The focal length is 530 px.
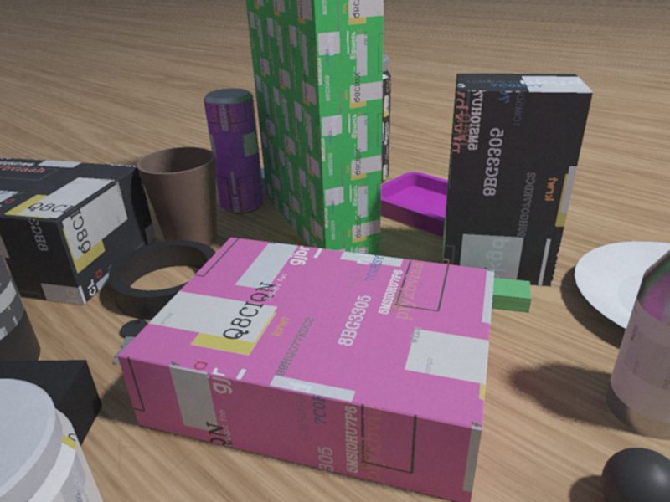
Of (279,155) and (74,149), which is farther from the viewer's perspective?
(74,149)

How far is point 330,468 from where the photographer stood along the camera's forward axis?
31.1cm

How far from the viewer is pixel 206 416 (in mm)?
321

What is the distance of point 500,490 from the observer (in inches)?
11.73

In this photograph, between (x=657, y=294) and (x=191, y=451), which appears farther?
(x=191, y=451)

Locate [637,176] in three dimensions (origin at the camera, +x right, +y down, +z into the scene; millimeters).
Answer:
(386, -95, 672)

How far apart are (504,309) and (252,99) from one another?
13.30 inches

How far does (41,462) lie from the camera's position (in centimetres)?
20.5

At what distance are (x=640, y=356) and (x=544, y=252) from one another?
15.4 centimetres

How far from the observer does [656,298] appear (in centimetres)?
29.3

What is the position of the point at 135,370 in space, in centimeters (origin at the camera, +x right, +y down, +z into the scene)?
(-12.1, 7.2, 31.8)

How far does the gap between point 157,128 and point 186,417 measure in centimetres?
70.6

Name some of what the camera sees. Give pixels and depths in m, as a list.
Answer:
- box [324,362]: 0.305 m
- key [130,333]: 0.425 m

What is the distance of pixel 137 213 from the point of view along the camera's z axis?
53.3cm

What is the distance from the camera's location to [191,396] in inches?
12.40

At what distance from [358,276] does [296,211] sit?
0.185 meters

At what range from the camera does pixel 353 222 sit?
1.593 feet

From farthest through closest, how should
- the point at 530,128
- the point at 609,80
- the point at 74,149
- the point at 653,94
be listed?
the point at 609,80
the point at 653,94
the point at 74,149
the point at 530,128
